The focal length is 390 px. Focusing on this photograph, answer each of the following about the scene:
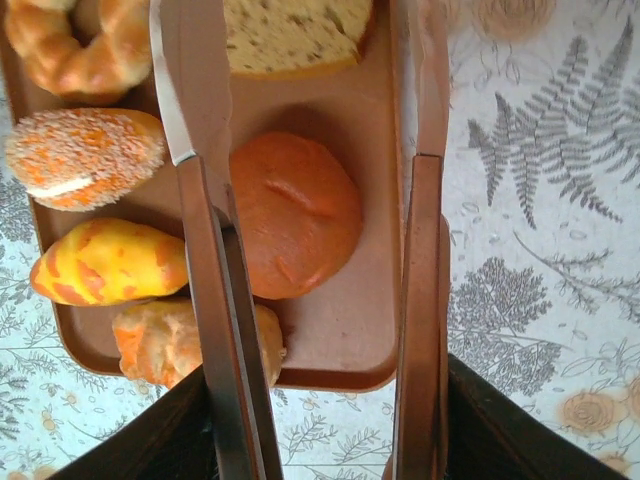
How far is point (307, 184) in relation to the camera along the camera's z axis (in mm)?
199

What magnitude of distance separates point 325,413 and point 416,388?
0.222 meters

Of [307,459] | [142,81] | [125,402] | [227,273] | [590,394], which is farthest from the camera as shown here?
[125,402]

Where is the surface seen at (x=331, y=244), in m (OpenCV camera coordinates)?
(0.005, 0.000, 0.206)

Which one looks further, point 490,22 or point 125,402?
point 125,402

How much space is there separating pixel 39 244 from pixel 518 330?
1.116 feet

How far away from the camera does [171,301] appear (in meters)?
0.261

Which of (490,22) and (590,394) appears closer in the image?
(490,22)

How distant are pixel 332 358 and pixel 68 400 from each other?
0.810ft

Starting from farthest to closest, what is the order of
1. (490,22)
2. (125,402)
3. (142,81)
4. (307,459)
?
(125,402) > (307,459) > (142,81) > (490,22)

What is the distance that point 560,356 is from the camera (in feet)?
0.757

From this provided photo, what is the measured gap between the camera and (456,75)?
21.4 centimetres

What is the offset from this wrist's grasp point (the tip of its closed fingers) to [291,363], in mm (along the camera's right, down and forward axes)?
(-23, 52, 176)

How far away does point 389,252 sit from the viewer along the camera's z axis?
239 mm

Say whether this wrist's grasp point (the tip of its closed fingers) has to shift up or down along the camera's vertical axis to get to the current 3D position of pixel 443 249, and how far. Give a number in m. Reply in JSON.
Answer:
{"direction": "up", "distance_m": 0.031}

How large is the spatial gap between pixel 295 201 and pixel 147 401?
0.230 metres

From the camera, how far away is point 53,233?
0.295m

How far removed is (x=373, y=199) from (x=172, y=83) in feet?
0.518

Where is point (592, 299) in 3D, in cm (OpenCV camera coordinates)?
(15.5, 3.2, 22.0)

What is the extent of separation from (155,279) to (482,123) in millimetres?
218

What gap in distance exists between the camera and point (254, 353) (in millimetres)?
88

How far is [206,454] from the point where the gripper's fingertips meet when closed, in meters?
0.032

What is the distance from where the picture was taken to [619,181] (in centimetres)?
20.5

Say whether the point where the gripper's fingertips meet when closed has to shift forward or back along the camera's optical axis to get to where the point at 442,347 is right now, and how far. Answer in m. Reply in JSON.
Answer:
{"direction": "back", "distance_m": 0.017}

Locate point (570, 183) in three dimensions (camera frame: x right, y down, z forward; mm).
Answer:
(136, -33, 211)

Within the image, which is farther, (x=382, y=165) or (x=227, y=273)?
(x=382, y=165)

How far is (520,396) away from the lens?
241 millimetres
